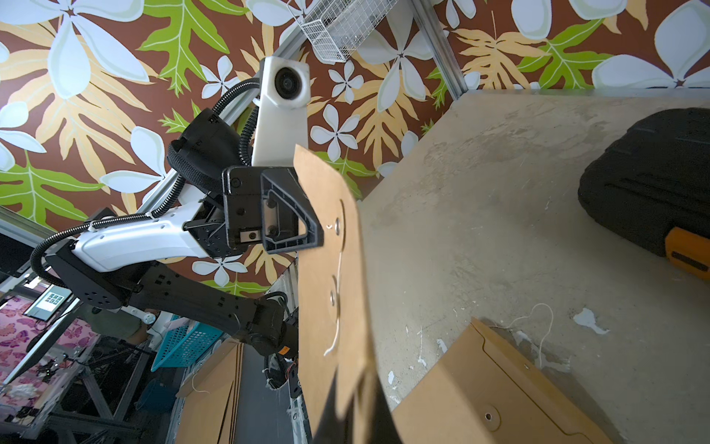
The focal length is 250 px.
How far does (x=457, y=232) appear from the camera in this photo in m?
0.488

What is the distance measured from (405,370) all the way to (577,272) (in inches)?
10.82

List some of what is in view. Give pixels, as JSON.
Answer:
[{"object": "bag", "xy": [331, 276]}, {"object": "white string", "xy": [337, 327]}]

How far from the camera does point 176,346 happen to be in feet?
2.681

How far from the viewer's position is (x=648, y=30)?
1.219 ft

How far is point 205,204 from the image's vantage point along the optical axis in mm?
314

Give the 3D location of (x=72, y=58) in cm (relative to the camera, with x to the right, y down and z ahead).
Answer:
(-55.8, -30.1, 49.3)

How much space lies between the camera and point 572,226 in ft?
1.189

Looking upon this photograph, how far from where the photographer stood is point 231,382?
66.0 centimetres

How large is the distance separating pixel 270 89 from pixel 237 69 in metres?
0.506

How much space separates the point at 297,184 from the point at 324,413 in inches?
5.83

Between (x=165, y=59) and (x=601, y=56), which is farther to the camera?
(x=165, y=59)

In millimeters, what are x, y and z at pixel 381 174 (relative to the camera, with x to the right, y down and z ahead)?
(94, -147, 847)

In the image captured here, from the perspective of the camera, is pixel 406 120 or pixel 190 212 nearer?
pixel 190 212

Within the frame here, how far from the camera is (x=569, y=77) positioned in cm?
51.3

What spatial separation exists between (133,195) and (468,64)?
954mm

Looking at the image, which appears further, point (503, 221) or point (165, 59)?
point (165, 59)

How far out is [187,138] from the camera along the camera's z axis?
10.04 inches
